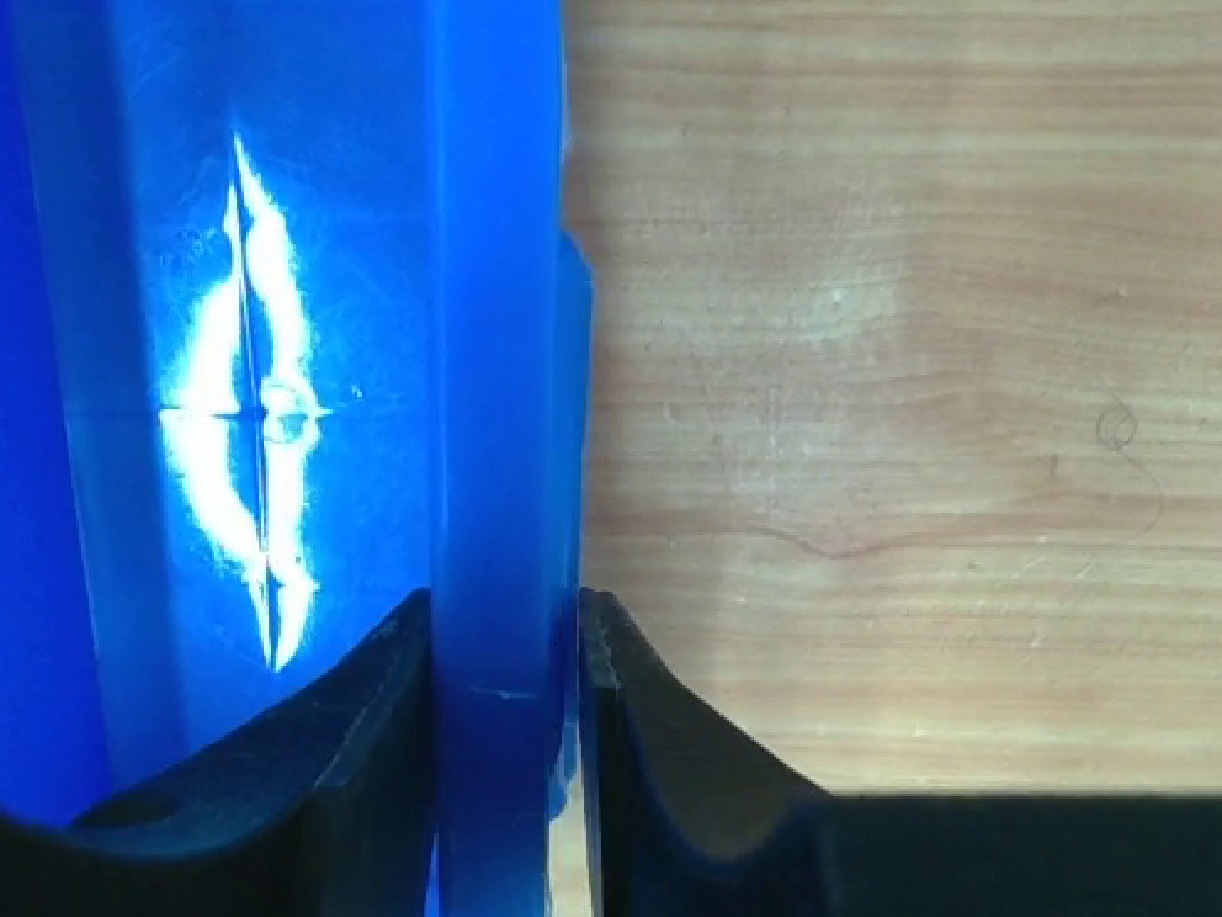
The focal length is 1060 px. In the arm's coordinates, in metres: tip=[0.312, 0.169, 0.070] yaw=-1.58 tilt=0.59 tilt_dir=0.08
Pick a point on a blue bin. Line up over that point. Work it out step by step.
Blue bin: pixel (60, 301)
Spot straight below the gripper: (511, 621)
Gap right in the image ≈ -0.085 m
Gap up in the image ≈ 0.038 m
Image right, in the arm's axes = (cos(yaw), sin(yaw)) = (cos(-1.58), sin(-1.58)) = (-0.009, -1.000)
Image up, in the arm's axes = (-sin(yaw), cos(yaw)) = (1.000, -0.009)
Move = gap right · image right + gap up · image up = -0.085 · (-0.009, -1.000) + 0.038 · (1.000, -0.009) = (0.039, 0.085) m
Target = tip + move = (0.312, 0.169) + (0.039, 0.085) = (0.351, 0.254) m
Length of the move = √(0.039² + 0.085²) = 0.094 m
Lined up already (within 0.02 m)? 0.094 ≥ 0.02, so no
